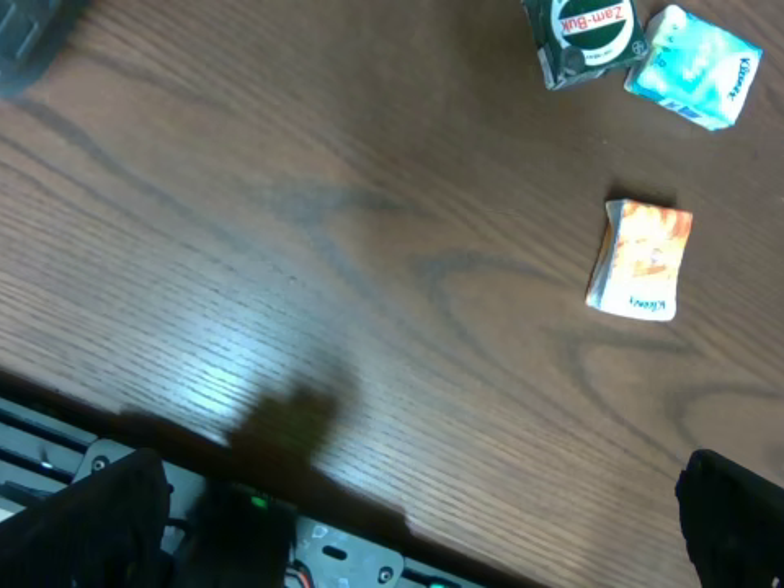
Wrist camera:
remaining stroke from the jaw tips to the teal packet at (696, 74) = 0.295 m.
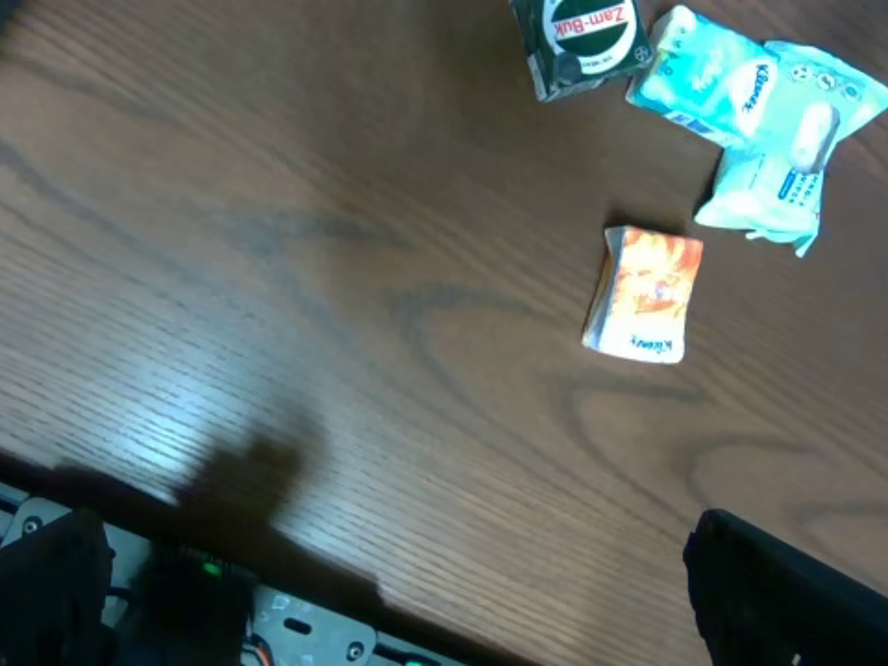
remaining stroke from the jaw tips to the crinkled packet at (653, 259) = 0.250 m.
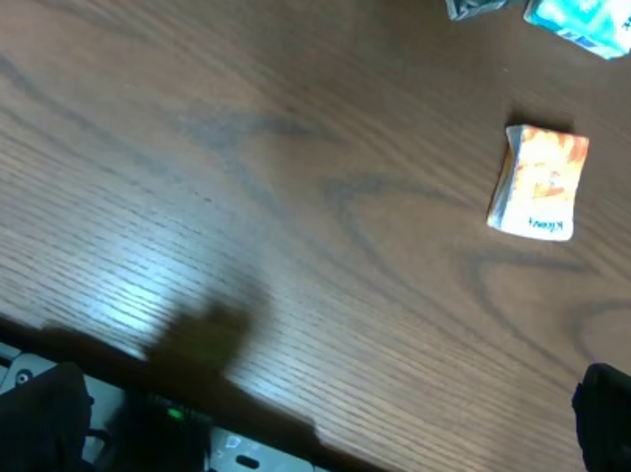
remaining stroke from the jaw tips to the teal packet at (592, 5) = 0.295 m.
